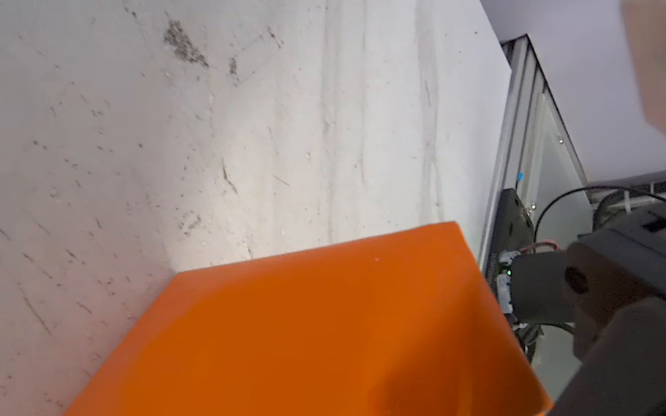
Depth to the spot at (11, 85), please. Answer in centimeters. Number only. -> 17.7
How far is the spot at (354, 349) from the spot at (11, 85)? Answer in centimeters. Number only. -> 16.0
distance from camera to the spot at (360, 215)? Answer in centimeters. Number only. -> 34.7
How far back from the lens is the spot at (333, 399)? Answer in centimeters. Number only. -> 10.3
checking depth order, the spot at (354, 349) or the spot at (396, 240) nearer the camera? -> spot at (354, 349)
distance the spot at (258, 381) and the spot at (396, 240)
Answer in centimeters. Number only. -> 5.3
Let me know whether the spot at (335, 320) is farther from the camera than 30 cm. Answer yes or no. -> No.
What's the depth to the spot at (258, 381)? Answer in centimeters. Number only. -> 11.4
